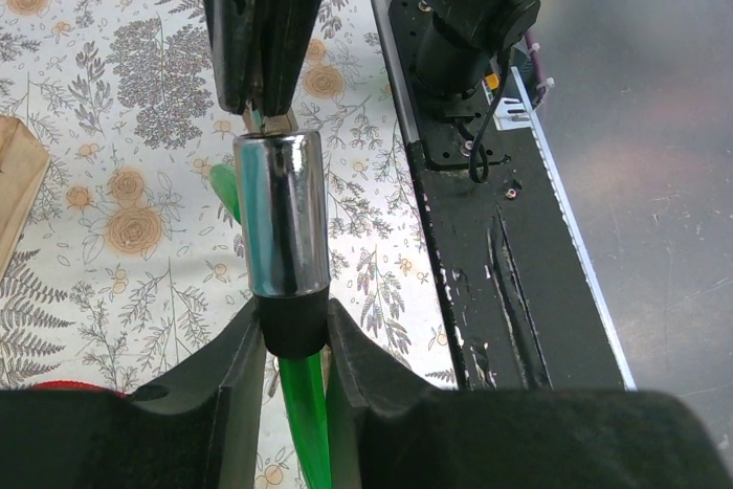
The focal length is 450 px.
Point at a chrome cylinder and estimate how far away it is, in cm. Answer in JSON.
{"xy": [280, 176], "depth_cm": 10.1}
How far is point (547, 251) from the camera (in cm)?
37.0
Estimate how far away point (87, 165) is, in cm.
37.6
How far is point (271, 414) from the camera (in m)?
0.315
